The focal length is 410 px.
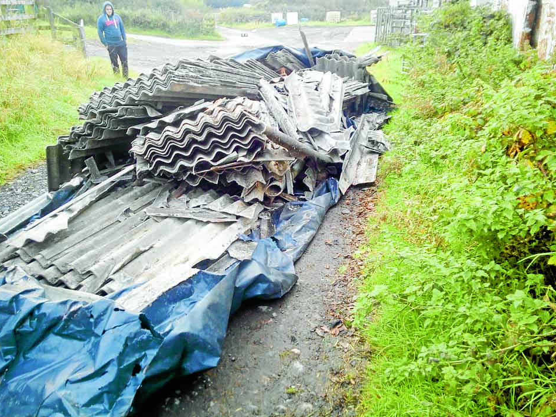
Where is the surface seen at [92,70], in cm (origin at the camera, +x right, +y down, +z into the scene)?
(-509, -378, 1127)

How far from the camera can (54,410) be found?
250 centimetres

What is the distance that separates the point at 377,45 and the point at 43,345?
18.3 metres

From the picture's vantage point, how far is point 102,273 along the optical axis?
3.53 metres

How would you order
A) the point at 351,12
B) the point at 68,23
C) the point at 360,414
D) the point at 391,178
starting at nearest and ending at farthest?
the point at 360,414 → the point at 391,178 → the point at 68,23 → the point at 351,12

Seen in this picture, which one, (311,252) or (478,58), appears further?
(478,58)

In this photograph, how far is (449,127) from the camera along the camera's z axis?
179 inches

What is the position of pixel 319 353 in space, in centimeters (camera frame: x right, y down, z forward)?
(32, 114, 325)

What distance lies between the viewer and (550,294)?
2606 mm

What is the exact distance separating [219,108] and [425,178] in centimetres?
254

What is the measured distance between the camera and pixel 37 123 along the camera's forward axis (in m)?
8.22

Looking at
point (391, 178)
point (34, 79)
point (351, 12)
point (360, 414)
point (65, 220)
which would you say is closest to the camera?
point (360, 414)

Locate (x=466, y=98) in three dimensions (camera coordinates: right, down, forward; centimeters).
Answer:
(241, -141, 535)

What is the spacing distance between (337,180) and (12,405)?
4621 millimetres

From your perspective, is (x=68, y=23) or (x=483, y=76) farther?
(x=68, y=23)

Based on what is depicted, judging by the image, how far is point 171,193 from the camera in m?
4.94

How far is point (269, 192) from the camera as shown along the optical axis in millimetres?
5089

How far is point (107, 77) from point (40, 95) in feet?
10.1

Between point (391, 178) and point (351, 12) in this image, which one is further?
point (351, 12)

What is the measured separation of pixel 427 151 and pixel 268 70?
15.6 feet

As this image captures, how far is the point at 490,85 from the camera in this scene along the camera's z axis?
18.4 feet

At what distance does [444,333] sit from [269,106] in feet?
15.2

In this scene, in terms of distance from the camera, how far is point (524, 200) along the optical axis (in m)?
2.86
